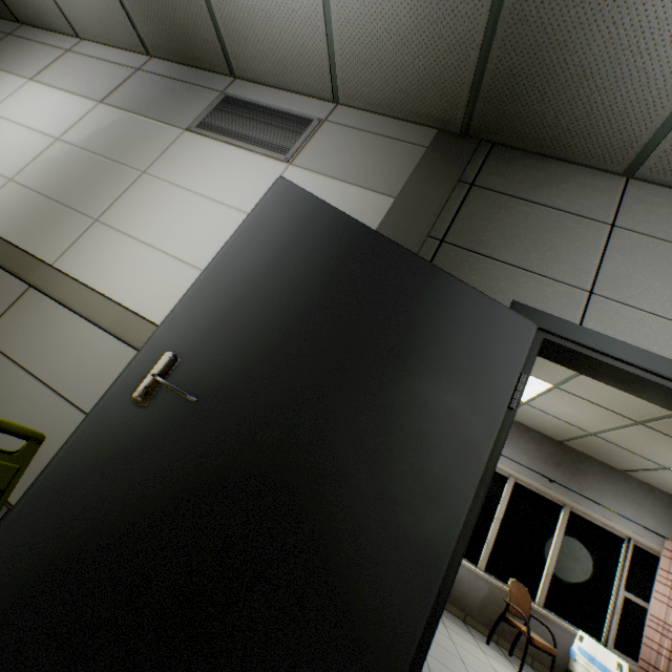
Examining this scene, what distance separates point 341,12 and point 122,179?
1871 mm

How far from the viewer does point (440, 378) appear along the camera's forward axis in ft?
4.80

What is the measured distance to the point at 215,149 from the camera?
253 centimetres

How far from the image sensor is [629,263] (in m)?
1.80

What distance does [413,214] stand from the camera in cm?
205

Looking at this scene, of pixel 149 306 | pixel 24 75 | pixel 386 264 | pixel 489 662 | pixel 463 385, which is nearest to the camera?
pixel 463 385

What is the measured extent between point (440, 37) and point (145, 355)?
7.50 ft

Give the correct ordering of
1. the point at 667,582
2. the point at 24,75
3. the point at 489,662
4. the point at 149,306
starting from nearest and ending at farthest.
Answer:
the point at 149,306 < the point at 24,75 < the point at 489,662 < the point at 667,582

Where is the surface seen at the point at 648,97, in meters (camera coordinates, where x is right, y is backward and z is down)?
(1.56, -1.67, -1.19)

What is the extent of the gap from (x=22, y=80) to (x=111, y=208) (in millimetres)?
2274

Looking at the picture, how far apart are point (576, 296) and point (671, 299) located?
0.44 metres

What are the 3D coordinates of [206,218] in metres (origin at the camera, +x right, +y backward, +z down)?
(-0.87, -2.25, -0.79)

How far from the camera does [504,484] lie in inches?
236

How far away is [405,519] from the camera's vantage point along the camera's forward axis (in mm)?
1289

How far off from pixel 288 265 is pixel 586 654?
20.3ft

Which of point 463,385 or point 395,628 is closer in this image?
point 395,628

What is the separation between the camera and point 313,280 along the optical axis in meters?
1.51

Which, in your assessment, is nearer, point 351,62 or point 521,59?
point 521,59

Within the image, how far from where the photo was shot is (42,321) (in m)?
2.05

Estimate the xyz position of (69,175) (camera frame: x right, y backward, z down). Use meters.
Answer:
(-2.05, -2.58, -1.23)

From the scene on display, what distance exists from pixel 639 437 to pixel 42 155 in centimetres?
723

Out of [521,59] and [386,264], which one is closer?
[386,264]

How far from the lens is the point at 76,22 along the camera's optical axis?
128 inches
